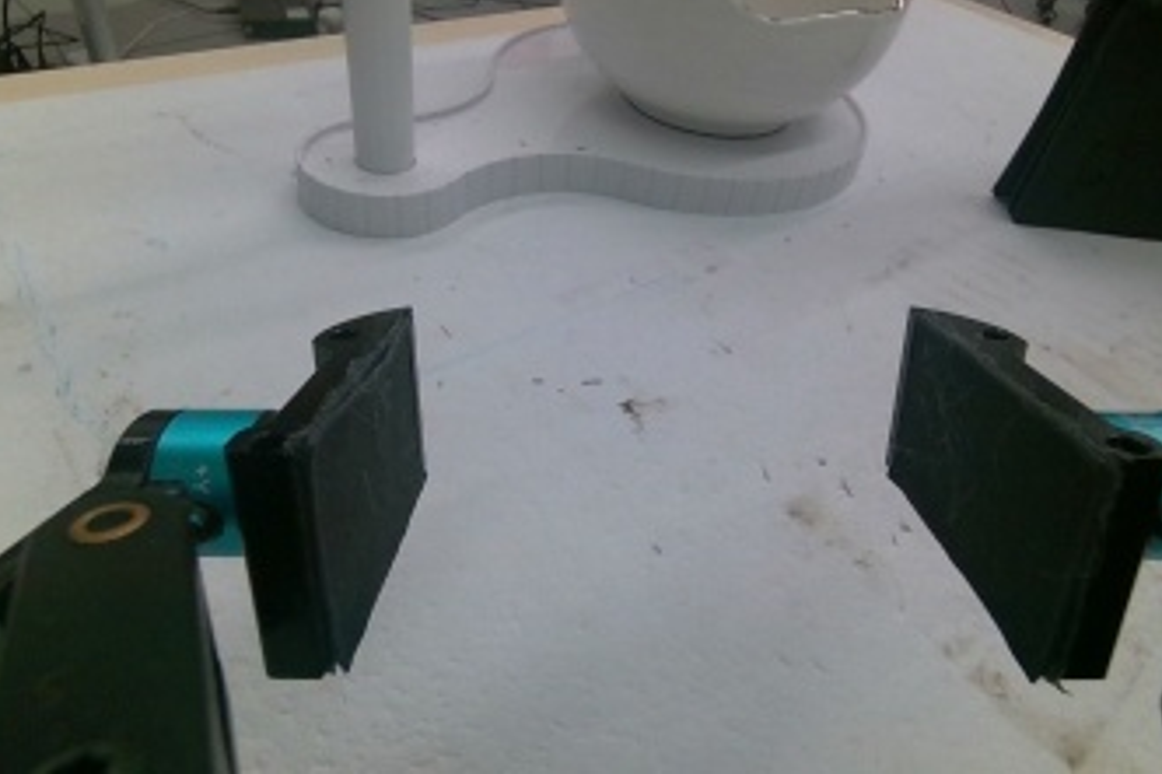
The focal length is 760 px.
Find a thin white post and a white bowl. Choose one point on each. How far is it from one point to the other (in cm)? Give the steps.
Thin white post: at (383, 155), depth ≈ 25.3 cm
White bowl: at (733, 26), depth ≈ 25.4 cm
Difference in the image plane ≈ 12.5 cm
Depth difference = 25.4 − 25.3 = 0.1 cm
Total distance = √(difference in the image plane² + depth difference²) = √(12.5² + 0.1²) = 12.5 cm
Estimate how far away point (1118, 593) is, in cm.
7.4
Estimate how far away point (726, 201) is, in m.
0.287
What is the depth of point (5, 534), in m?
0.156
